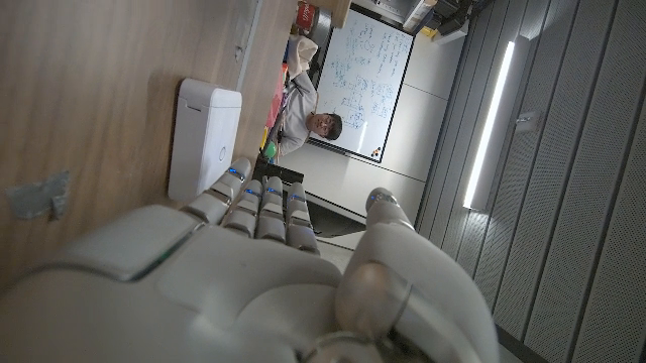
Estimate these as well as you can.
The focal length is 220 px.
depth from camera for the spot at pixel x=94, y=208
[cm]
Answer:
12.5 cm
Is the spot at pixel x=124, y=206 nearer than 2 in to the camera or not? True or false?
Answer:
false
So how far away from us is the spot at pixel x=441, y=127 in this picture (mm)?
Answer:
2323 mm
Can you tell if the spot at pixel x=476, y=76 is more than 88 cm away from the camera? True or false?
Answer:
true
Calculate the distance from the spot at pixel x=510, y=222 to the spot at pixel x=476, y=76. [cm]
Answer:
130.9 cm
